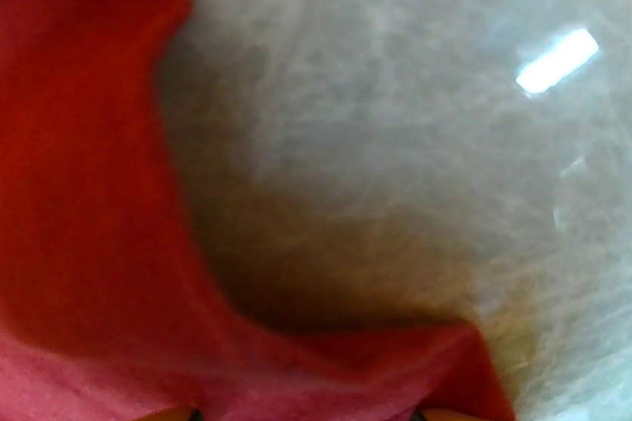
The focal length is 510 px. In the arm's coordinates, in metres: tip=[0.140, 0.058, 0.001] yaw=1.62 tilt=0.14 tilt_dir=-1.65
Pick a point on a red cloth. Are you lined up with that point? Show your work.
Red cloth: pixel (11, 290)
Where the gripper would land: (305, 412)
Offset right in the picture ≈ -0.048 m
Offset up in the picture ≈ 0.032 m
Picture right, in the arm's axes = (cos(yaw), sin(yaw)) = (cos(1.62), sin(1.62)) = (-0.049, 0.999)
Picture up, in the arm's axes = (-sin(yaw), cos(yaw)) = (-0.999, -0.049)
Move = offset right * picture right + offset up * picture up = -0.048 * (-0.049, 0.999) + 0.032 * (-0.999, -0.049) = (-0.030, -0.050) m
Goal = tip + move = (0.140, 0.058) + (-0.030, -0.050) = (0.110, 0.008) m
Length of the move = sqrt((-0.030)^2 + (-0.050)^2) = 0.058 m
Lined up (within 0.02 m)? 0.058 >= 0.02, so no
